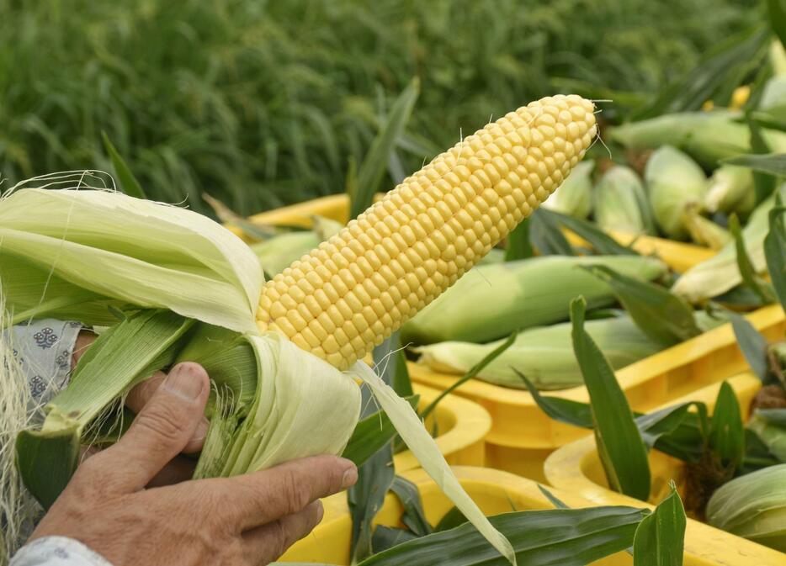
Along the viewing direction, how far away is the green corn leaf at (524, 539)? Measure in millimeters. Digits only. 854
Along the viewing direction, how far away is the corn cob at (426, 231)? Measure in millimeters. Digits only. 793
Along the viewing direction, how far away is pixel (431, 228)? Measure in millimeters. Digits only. 793
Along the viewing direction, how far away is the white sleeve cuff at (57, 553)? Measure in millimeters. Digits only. 690
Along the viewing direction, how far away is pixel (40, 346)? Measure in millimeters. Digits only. 786
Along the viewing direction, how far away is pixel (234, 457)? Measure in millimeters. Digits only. 755
